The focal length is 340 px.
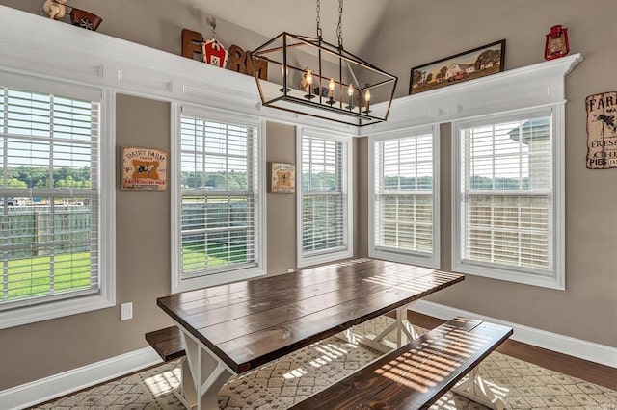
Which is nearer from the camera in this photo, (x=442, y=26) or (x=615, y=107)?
(x=615, y=107)

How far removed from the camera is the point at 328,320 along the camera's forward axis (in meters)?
1.80

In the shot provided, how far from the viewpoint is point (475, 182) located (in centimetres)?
369

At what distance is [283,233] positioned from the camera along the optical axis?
390 cm

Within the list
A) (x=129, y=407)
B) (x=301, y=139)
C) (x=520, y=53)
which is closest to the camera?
(x=129, y=407)

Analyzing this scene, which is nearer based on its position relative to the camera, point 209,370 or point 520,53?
point 209,370

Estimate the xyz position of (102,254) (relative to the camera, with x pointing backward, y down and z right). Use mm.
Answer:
(-2660, 392, -1625)

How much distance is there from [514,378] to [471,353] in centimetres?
97

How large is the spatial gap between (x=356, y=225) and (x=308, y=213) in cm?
92

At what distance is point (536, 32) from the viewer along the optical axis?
318 cm

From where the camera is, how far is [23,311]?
2332mm

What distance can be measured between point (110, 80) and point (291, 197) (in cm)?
210

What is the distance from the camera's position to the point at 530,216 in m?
3.31

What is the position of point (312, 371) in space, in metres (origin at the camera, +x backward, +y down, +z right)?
(-2.73, 1.35, 0.04)

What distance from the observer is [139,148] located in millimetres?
2814

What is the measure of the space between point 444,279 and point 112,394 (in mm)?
2645

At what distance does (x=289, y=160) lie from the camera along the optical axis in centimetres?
396

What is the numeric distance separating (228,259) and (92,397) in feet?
5.03

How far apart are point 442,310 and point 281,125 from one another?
2.85 m

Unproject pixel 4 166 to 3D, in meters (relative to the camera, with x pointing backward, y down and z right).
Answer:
(-2.31, -0.27, -2.08)

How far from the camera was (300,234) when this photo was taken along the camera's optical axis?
13.3 ft

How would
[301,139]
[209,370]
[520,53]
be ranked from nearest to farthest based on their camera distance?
[209,370] < [520,53] < [301,139]

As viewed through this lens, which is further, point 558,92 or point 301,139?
point 301,139
